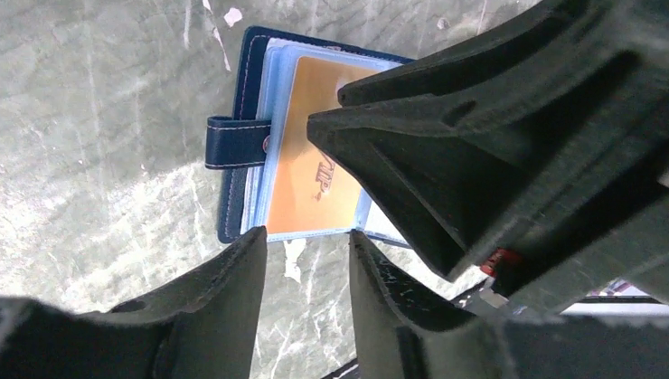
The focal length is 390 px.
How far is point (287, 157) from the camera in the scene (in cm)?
18.0

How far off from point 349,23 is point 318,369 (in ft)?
0.773

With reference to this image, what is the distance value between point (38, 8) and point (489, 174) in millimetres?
155

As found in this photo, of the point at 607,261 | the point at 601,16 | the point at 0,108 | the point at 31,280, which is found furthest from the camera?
the point at 31,280

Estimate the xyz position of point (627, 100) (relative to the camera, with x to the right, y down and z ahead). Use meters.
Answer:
(0.046, -0.014, 0.062)

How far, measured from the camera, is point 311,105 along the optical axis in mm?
175

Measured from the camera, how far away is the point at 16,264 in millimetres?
157

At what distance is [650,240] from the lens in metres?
0.076

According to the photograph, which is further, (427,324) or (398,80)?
(398,80)

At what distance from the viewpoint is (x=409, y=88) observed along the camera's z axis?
0.143 m

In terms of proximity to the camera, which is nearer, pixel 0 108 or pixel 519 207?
pixel 519 207

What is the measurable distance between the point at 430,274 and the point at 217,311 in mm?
247

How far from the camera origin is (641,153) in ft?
0.225

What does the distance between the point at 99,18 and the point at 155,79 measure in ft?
0.089

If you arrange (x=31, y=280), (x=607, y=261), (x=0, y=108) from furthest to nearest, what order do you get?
1. (x=31, y=280)
2. (x=0, y=108)
3. (x=607, y=261)

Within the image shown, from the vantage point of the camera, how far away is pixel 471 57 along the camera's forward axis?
0.122 m

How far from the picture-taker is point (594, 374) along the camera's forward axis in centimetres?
3.1

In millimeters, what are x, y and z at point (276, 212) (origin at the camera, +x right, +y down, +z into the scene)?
(-29, 11, 190)

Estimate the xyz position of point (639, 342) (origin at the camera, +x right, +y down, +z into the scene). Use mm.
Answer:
(25, 13, 33)

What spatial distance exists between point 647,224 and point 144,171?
17.0 cm

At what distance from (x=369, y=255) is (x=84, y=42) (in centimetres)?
12.6

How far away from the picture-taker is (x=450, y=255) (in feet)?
0.446

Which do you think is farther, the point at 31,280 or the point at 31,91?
the point at 31,280
